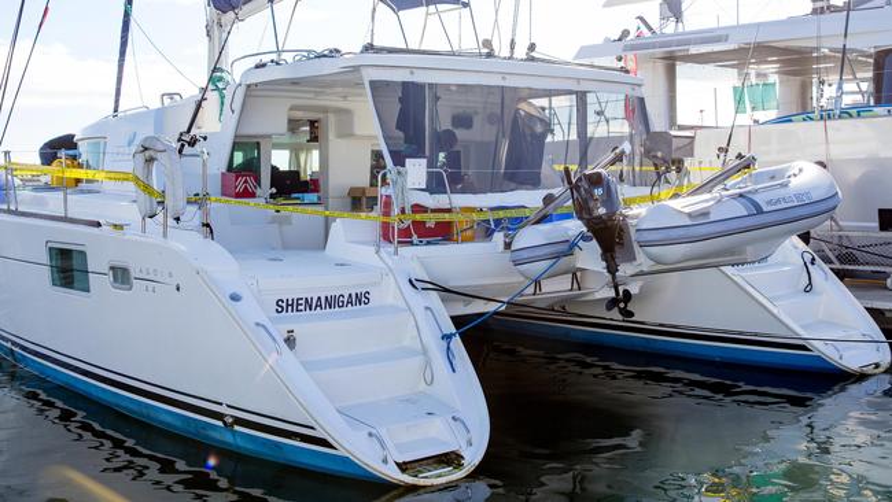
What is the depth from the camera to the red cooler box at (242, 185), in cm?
777.0
